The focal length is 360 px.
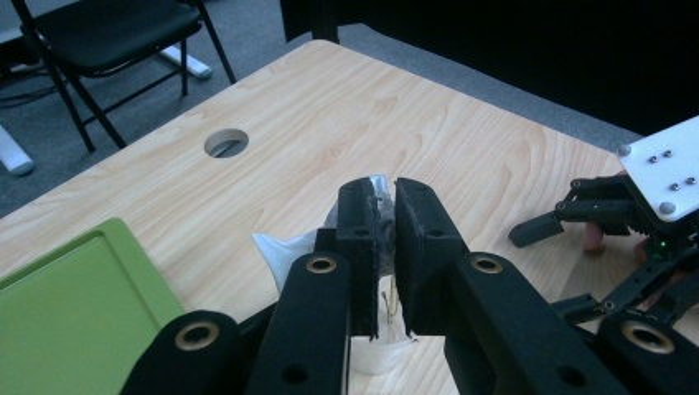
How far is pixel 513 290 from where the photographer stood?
6.5 cm

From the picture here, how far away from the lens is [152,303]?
147mm

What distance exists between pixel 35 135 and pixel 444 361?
1.751 metres

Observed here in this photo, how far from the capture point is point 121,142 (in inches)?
40.25

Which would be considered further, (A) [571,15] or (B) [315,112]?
(A) [571,15]

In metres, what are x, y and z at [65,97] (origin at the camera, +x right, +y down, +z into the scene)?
(-0.840, -0.296, 1.047)

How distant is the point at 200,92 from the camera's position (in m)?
1.523

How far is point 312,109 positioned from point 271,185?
5.02 inches

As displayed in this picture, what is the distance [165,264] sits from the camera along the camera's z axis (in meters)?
0.312

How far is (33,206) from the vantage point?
0.353 m

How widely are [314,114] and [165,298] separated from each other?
32.3 centimetres

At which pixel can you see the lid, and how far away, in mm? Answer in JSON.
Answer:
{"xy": [73, 303], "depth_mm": 152}

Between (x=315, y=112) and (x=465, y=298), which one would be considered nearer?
(x=465, y=298)

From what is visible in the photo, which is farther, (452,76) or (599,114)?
(452,76)

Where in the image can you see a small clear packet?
[386, 224]

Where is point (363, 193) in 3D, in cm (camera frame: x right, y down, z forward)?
(0.4, -0.1, 10.0)

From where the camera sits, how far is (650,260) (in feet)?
0.758

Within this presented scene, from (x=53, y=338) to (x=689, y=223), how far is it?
342 mm

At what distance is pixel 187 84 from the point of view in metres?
1.512
